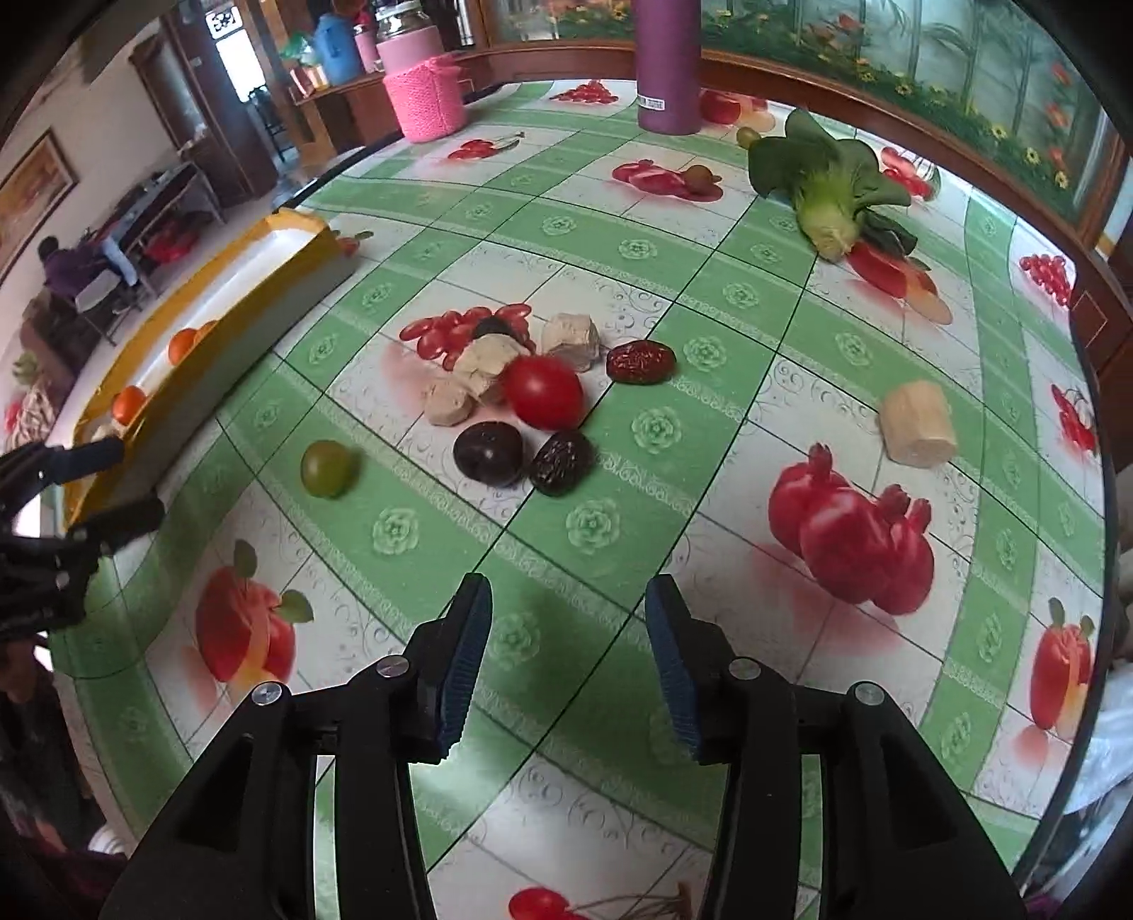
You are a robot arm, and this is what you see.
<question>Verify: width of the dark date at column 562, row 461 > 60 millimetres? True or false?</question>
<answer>false</answer>
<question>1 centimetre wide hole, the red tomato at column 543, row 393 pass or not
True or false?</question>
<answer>false</answer>
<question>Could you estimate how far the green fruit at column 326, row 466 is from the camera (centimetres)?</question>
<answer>17.2 centimetres</answer>
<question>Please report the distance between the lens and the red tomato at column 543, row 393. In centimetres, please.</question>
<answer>16.2 centimetres</answer>
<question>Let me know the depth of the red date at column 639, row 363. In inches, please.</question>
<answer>7.0 inches</answer>
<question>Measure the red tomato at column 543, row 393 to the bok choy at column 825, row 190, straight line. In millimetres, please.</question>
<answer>234 millimetres</answer>
